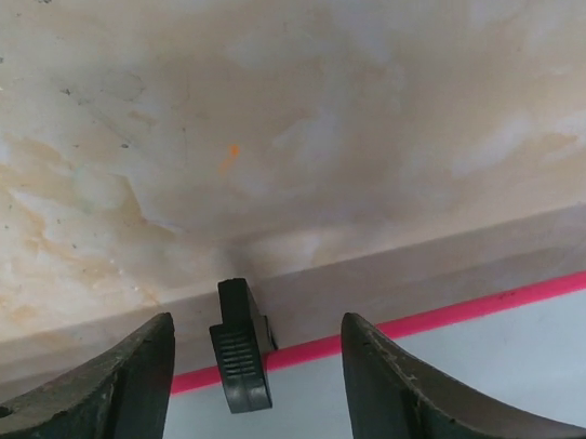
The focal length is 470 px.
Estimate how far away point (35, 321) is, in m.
0.159
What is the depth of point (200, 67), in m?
0.105
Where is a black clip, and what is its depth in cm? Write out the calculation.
Pixel: (242, 337)
Edges: (228, 280), (260, 408)
Size in the image = sqrt((260 - 228)^2 + (408 - 280)^2) = 132 px
True size ≈ 4.0 cm
Depth = focal length * true size / size in the image = 470 * 4.0 / 132 = 14.2 cm
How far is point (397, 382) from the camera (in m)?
0.087
